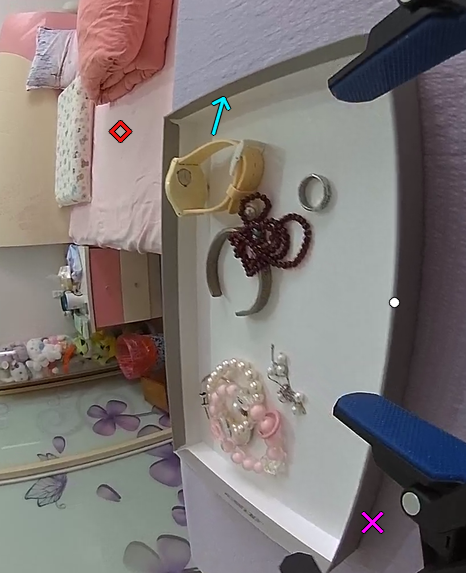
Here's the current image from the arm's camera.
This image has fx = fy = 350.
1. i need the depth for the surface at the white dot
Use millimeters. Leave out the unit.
134
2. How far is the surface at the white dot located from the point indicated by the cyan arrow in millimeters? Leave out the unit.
179
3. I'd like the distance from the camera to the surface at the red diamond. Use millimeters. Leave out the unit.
1220
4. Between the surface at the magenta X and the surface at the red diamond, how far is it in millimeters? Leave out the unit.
1389
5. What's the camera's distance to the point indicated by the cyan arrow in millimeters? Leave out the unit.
221
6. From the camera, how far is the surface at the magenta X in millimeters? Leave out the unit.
188
